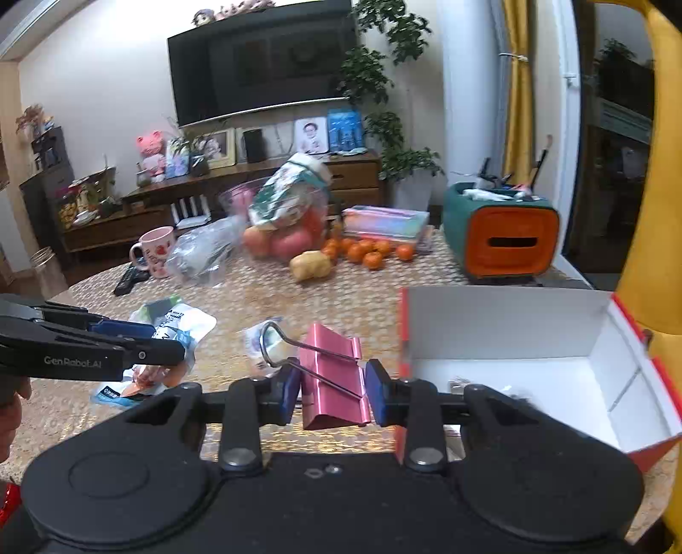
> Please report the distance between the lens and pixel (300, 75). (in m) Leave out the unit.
1.560
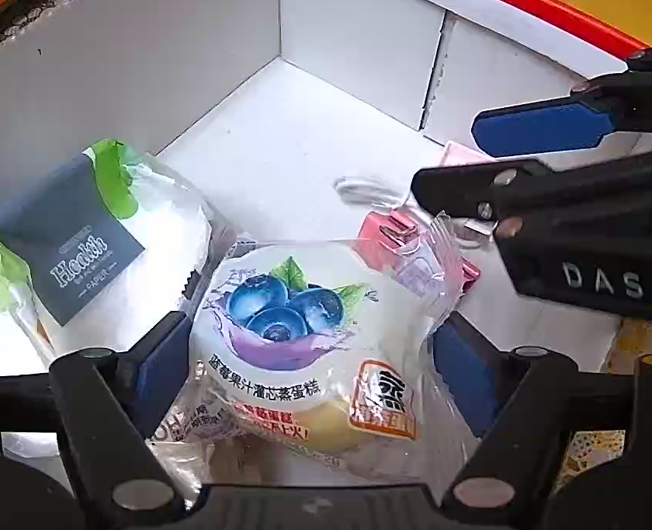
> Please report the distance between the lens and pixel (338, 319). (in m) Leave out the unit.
0.137
